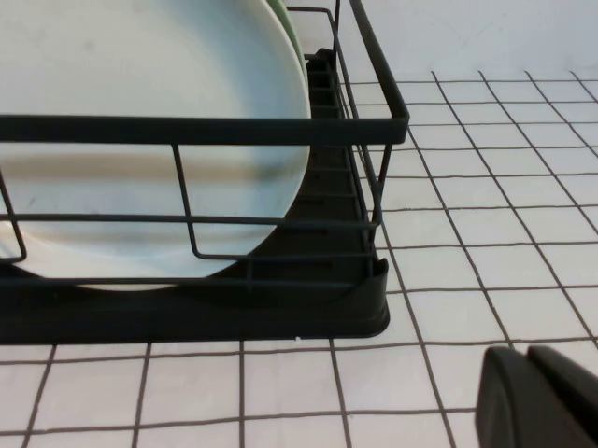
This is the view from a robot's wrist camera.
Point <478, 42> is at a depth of 47.6 cm.
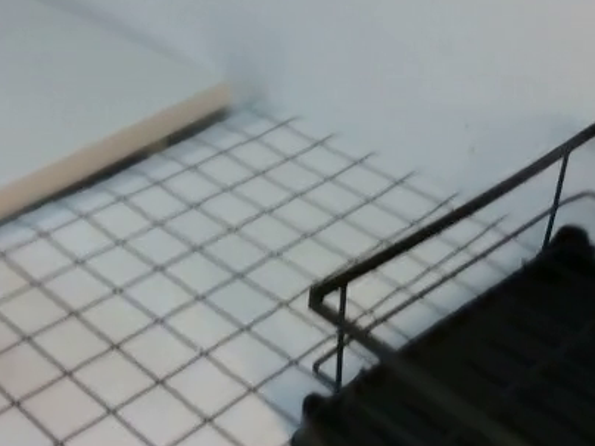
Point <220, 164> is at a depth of 75.4 cm.
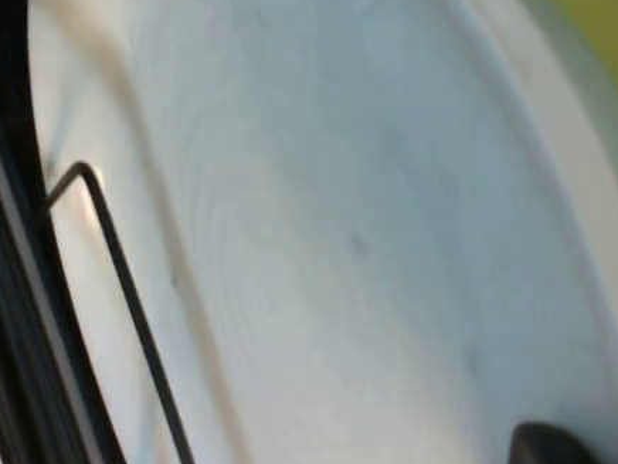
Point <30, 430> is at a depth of 23.7 cm.
